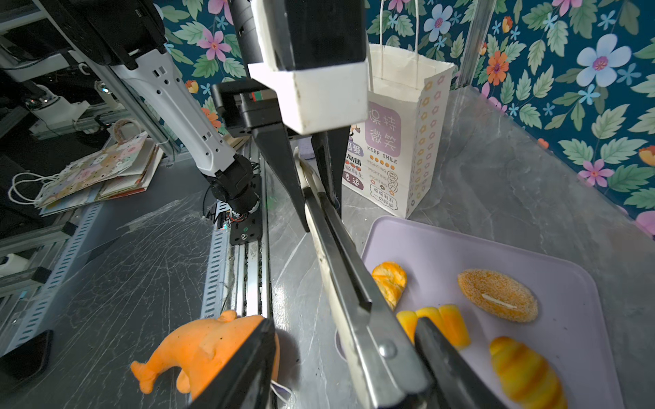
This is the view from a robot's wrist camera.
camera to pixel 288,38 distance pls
I'd estimate 2.8 inches.
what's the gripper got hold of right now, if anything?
metal tongs
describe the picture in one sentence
Robot arms work over a grey tabletop, one gripping metal tongs near a lilac tray of bread-like items, with an orange dolphin-shaped toy, a paper bag with handles and floral-patterned walls around.
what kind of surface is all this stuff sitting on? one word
table
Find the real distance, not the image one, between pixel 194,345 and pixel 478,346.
About 16.8 inches, straight-line.
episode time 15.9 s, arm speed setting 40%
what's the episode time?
15.9 s
